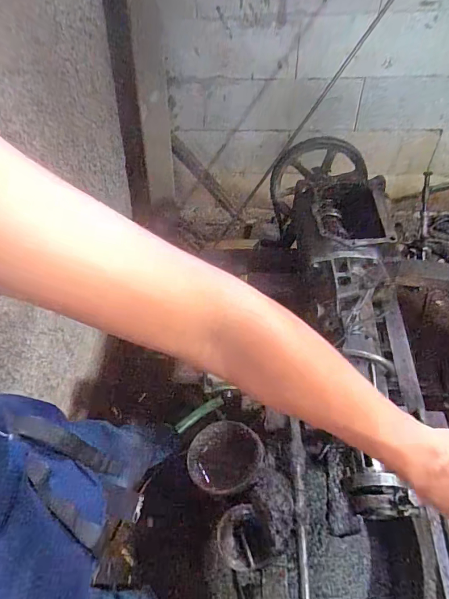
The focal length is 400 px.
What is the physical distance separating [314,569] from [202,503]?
1.057 ft

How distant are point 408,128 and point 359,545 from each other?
143.9 cm

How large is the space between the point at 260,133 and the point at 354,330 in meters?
1.098

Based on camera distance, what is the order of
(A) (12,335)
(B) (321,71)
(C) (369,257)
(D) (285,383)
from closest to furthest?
(D) (285,383)
(C) (369,257)
(A) (12,335)
(B) (321,71)

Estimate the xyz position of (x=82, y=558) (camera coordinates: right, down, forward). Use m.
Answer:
(-0.152, 0.277, 0.425)

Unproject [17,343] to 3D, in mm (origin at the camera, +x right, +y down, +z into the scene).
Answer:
(-507, 108, 972)

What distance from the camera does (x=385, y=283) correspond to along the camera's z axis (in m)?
0.773

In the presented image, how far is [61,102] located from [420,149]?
1327mm

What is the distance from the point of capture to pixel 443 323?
1.600 meters

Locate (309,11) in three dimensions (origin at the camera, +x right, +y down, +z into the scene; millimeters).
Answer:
(249, -844, 1163)

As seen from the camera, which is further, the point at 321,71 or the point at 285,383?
the point at 321,71

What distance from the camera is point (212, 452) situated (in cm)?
66.5

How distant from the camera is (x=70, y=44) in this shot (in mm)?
1074

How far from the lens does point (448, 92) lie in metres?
1.410

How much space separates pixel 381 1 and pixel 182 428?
132.7 centimetres

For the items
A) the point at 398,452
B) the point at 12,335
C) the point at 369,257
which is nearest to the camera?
the point at 398,452

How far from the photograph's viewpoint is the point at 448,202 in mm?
1709

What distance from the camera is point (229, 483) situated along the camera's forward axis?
24.46 inches

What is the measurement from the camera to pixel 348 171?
946mm

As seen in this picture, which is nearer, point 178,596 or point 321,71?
point 178,596

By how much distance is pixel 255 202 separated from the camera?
1.729 meters

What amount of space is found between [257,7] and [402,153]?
82.4 centimetres

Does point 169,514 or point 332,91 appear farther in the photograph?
point 332,91
